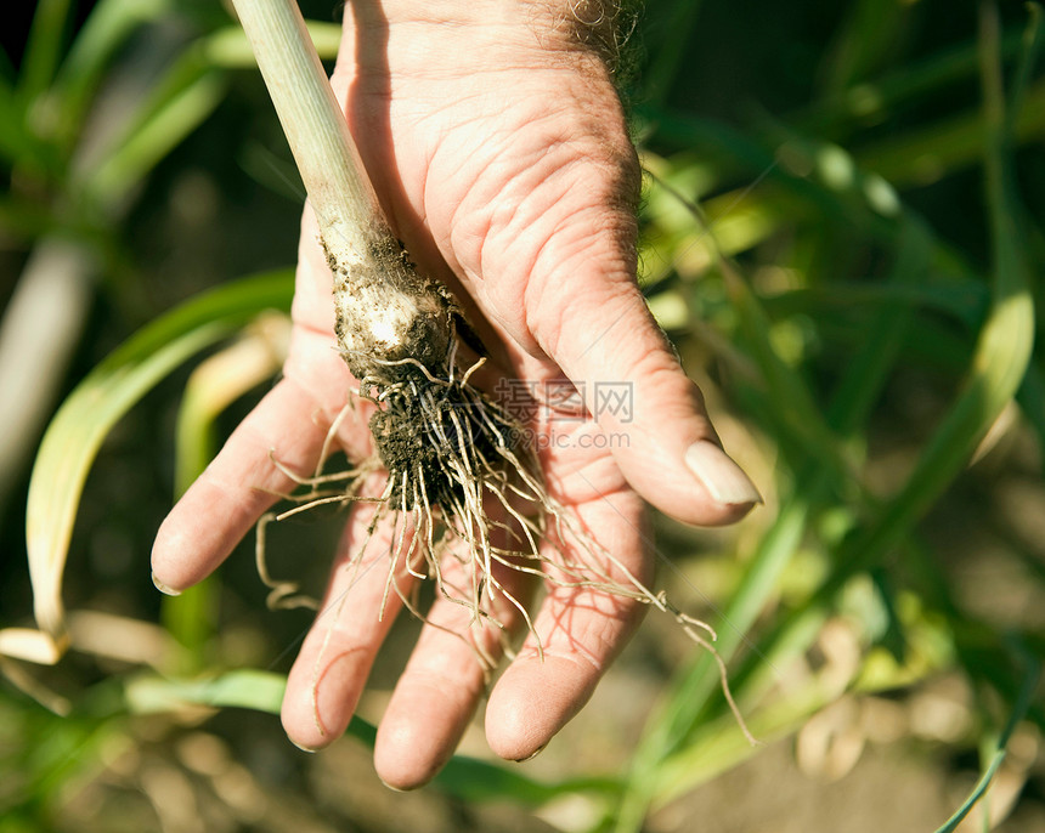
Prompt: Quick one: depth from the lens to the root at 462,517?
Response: 228 millimetres

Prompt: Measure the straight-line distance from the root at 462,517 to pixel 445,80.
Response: 102 millimetres

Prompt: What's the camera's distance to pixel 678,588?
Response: 340 millimetres

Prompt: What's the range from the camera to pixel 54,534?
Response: 231 millimetres

